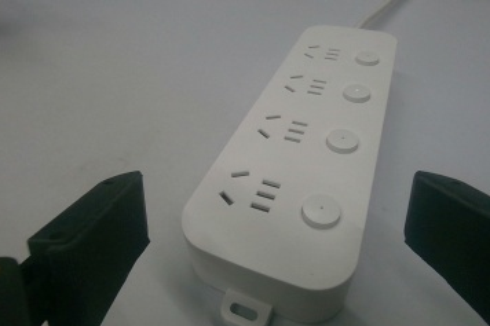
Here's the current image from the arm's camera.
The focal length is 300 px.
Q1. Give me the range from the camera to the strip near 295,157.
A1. The strip near 295,157 appears at a camera distance of 13.3 cm.

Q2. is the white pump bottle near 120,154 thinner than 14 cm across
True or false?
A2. This image doesn't seem to have a white pump bottle in it.

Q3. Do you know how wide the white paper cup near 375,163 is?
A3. I can't tell, because I don't see any white paper cup.

